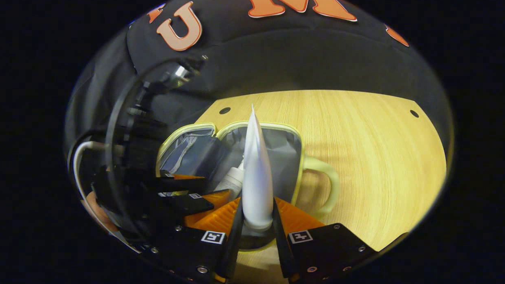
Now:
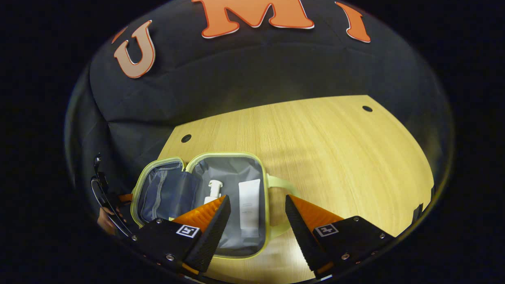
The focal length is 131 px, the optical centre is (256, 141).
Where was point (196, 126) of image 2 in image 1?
[238, 100]
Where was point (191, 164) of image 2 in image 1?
[223, 131]
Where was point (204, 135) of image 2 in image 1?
[244, 109]
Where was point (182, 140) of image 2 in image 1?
[220, 112]
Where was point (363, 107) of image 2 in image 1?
[411, 111]
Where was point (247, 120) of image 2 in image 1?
[292, 101]
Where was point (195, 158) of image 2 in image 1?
[229, 126]
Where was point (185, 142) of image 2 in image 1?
[223, 113]
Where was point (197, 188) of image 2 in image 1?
[223, 158]
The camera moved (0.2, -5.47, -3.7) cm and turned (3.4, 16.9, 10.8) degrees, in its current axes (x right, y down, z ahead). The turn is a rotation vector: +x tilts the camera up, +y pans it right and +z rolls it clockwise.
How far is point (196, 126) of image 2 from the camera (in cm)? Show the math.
Match in image 1: (238, 100)
Lens distortion: too large to triangulate
Depth: about 55.1 cm
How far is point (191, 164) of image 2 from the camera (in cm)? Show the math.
Match in image 1: (223, 131)
Lens distortion: too large to triangulate
Depth: about 31.0 cm
